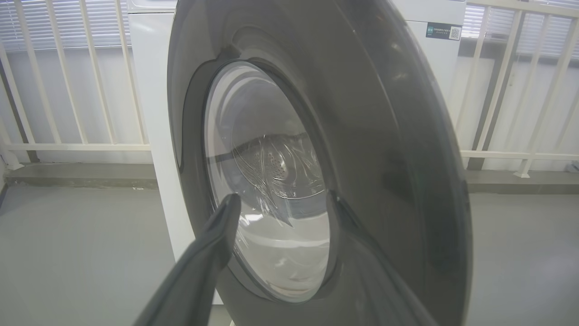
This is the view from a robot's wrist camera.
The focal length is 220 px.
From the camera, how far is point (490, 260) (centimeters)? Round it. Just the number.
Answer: 82
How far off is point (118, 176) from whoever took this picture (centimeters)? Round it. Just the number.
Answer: 133
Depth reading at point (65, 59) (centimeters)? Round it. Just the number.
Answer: 116
